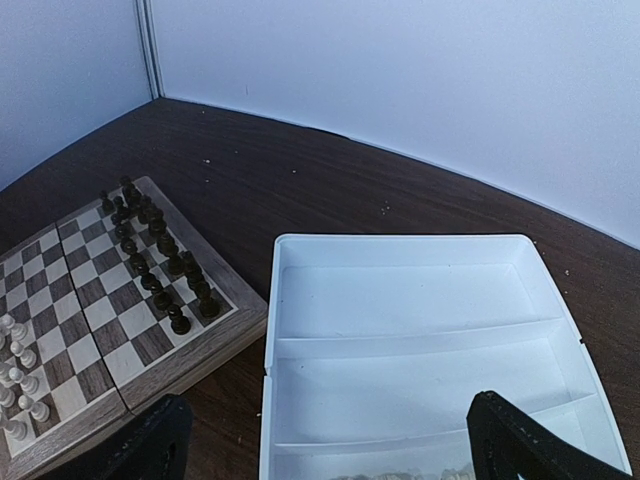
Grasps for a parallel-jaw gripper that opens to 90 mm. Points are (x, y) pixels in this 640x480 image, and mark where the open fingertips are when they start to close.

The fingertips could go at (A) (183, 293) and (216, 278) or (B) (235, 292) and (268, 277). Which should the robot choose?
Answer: A

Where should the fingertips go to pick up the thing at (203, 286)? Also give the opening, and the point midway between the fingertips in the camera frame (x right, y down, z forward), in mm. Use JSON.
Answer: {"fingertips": [[181, 297], [220, 281]], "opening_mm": 37, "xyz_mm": [-105, 44, 274]}

